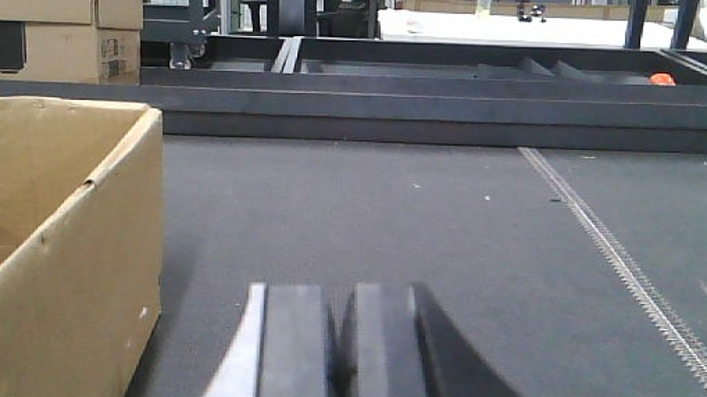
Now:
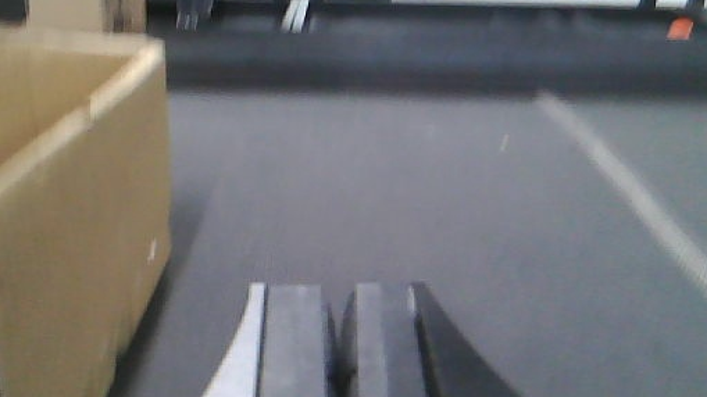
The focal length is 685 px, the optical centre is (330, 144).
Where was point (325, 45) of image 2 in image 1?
[315, 93]
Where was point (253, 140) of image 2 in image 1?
[243, 189]
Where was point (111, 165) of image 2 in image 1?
[109, 234]
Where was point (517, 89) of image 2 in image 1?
[501, 140]
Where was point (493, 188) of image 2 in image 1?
[477, 243]
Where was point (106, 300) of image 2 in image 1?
[99, 364]
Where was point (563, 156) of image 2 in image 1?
[544, 210]
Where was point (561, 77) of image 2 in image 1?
[544, 129]
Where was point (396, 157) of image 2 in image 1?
[383, 209]
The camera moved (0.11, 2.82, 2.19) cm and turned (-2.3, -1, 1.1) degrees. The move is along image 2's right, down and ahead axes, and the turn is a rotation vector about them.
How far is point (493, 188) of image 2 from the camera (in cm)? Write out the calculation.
Match in image 1: (477, 243)
Lens distortion: small
Corrected for the turn = (477, 243) rotated by (2.3, 1, -1.1) degrees = (490, 212)
Parallax in y = 212 - 188 = 24 px
Pixels from centre = 212 - 144 = 68 px
Depth = (focal length * move down - pixels from centre * move ahead) / parallax = (685 * 2.82 - 68 * 2.19) / 24 = (1931.7 - 148.92) / 24 = 1782.78 / 24 = 74.3 cm
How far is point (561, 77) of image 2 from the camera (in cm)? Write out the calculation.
Match in image 1: (544, 129)
Lens distortion: small
Corrected for the turn = (544, 129) rotated by (2.3, 1, -1.1) degrees = (557, 97)
Parallax in y = 97 - 77 = 20 px
Pixels from centre = 97 - 144 = -47 px
Depth = (focal length * move down - pixels from centre * move ahead) / parallax = (685 * 2.82 - (-47) * 2.19) / 20 = (1931.7 - (-102.93)) / 20 = 2034.63 / 20 = 101.7 cm
